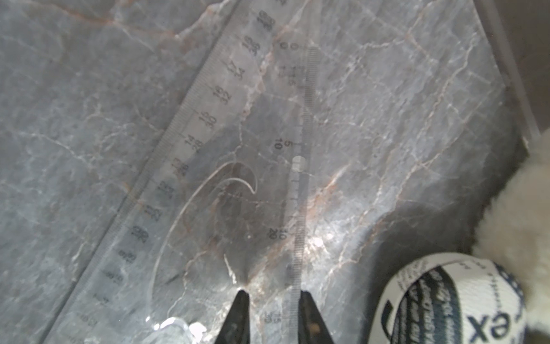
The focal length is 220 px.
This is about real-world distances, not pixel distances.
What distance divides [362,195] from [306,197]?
2.8cm

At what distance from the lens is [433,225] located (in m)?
0.113

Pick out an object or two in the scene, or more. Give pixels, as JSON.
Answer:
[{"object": "clear ruler", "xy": [213, 184]}, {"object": "plush toy", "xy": [549, 184]}]

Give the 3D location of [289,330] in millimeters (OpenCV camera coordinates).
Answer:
(8, 77, 111)

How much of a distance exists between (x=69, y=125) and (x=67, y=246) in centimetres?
4.6

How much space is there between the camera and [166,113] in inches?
3.38

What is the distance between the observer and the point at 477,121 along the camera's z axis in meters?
0.106

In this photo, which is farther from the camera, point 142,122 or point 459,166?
point 459,166

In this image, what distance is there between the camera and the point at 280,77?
8.9 cm

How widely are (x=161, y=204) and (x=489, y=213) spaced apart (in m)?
0.158

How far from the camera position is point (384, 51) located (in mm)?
93

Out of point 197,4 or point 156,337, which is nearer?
point 197,4

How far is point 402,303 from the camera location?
92mm

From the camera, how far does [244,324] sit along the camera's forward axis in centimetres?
7.8

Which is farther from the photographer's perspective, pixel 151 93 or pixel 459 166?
pixel 459 166

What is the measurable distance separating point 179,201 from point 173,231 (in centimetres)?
1.3

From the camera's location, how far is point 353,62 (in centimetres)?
9.2

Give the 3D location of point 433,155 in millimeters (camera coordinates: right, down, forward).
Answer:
(77, -7, 105)
